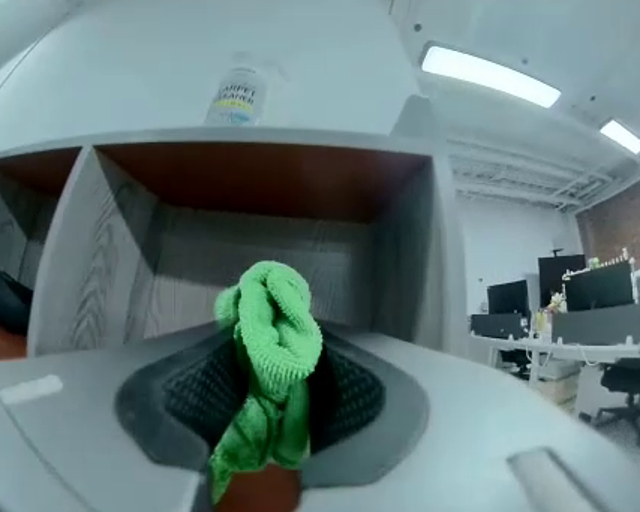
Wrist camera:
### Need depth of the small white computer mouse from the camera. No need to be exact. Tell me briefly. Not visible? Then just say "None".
None

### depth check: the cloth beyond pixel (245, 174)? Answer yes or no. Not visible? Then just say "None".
no

